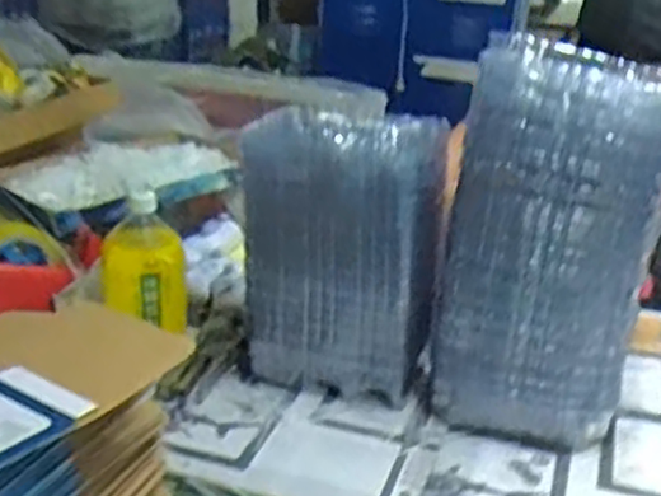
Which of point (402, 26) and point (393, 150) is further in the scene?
point (402, 26)

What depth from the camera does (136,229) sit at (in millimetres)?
1029

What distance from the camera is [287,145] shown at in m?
0.945

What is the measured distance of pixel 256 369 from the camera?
3.461 ft

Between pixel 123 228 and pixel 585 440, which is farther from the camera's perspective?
pixel 123 228

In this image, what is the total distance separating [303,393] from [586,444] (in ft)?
1.056

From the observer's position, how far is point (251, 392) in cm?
104.2

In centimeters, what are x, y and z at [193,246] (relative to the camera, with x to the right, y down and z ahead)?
(-20.8, -0.3, 131.7)

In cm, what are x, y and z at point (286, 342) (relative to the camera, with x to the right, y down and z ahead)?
(-5.1, 11.1, 101.2)

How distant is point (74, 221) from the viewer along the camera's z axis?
46.99 inches

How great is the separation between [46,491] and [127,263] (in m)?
0.409

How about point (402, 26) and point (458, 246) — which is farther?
point (402, 26)

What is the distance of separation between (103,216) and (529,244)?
0.597m

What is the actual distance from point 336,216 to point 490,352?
21.4 centimetres

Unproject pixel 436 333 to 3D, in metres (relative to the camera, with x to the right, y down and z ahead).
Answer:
(0.114, 0.092, 0.930)

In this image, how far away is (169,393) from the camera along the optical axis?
100.6 centimetres

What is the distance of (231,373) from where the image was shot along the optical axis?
105.2 cm

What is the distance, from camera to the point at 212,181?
51.18 inches

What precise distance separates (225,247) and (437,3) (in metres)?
1.138

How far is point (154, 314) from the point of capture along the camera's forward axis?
1036 mm

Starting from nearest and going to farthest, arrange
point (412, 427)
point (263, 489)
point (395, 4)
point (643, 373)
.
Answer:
point (263, 489) < point (412, 427) < point (643, 373) < point (395, 4)

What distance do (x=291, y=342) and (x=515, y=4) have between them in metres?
1.476

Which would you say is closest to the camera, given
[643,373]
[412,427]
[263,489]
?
[263,489]
